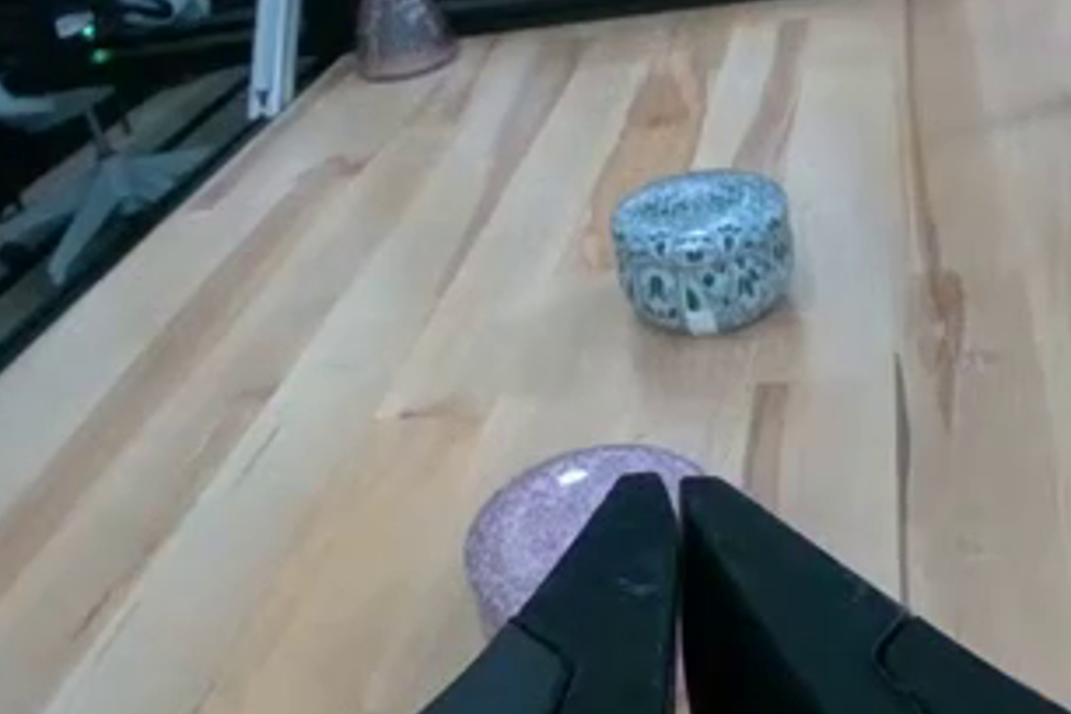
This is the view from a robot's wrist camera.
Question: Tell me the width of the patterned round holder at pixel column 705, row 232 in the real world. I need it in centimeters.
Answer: 5.7

